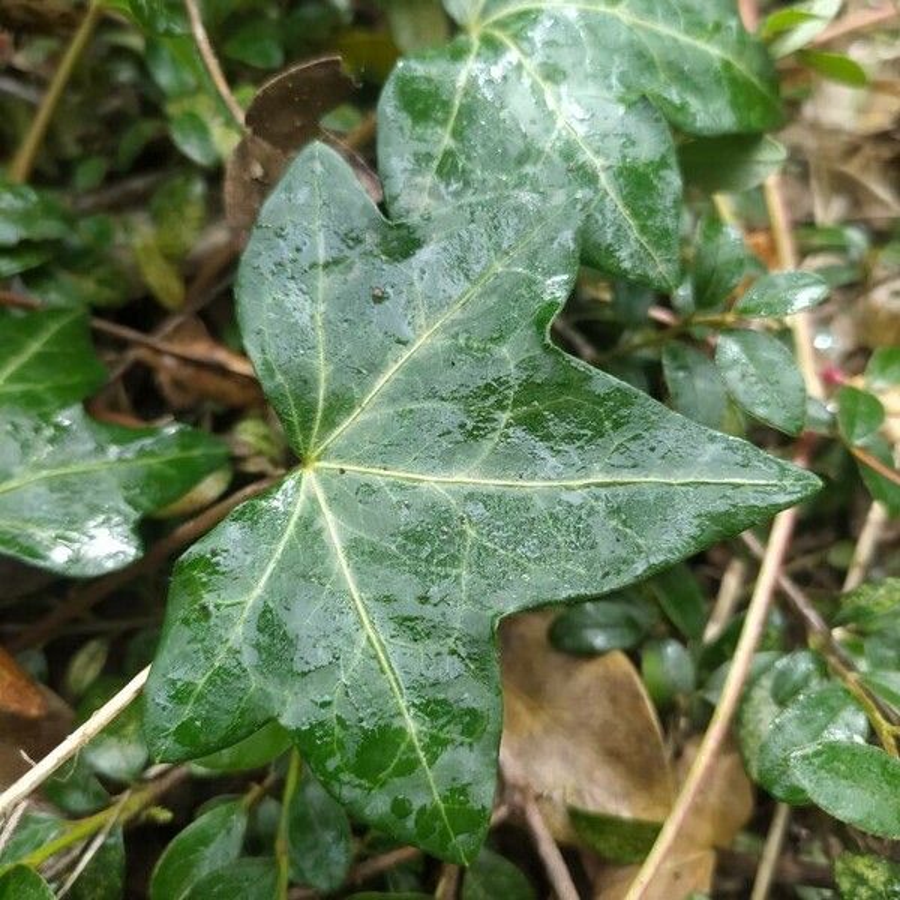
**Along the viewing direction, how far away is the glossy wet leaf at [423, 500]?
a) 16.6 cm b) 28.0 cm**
a) 16.6 cm

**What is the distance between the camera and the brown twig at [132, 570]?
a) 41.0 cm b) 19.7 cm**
b) 19.7 cm

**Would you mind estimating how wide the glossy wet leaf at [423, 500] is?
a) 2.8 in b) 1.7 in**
a) 2.8 in

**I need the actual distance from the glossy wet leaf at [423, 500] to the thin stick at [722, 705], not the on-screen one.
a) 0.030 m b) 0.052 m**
b) 0.052 m

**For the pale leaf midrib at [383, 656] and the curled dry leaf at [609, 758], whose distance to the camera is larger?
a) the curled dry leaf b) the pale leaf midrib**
a) the curled dry leaf

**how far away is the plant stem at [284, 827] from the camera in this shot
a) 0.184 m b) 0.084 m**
a) 0.184 m

